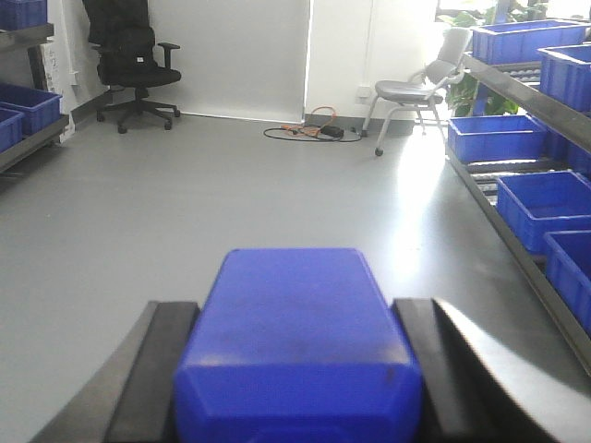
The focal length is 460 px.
Pixel x=364, y=209 lies at roughly 2.42m from the camera.
Pixel x=182, y=132 lies at roughly 3.47m from the camera.
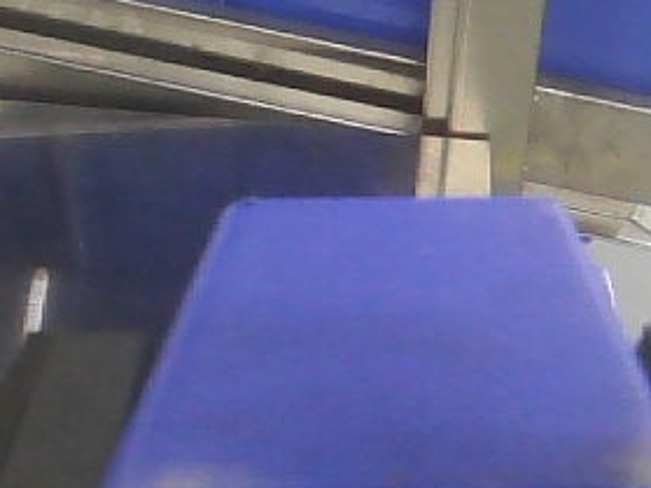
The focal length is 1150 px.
Pixel x=353, y=12 lies at roughly 0.73m from the camera.
Pixel x=334, y=122 lies at roughly 0.71m from the camera.
